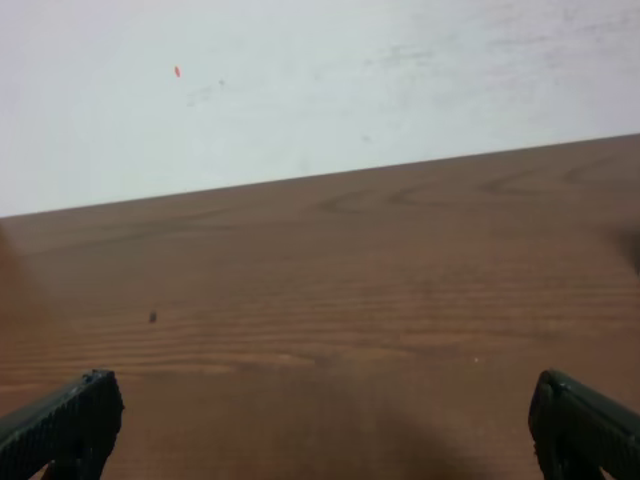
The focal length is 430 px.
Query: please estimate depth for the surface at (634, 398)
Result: 26.2 centimetres
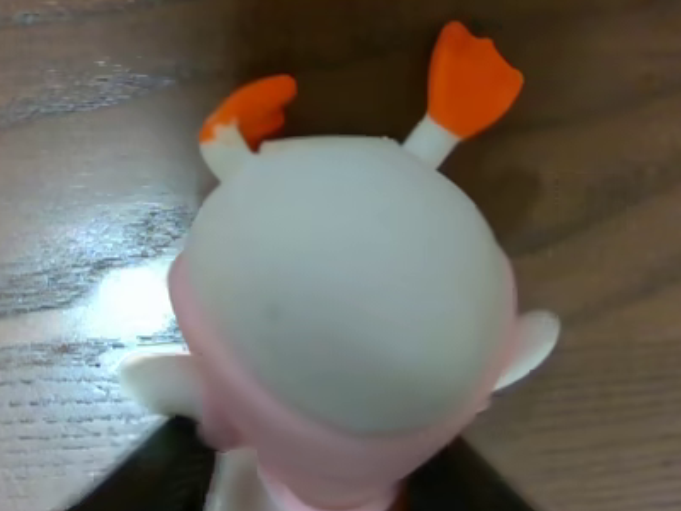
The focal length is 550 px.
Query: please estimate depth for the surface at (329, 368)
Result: 7.9 centimetres
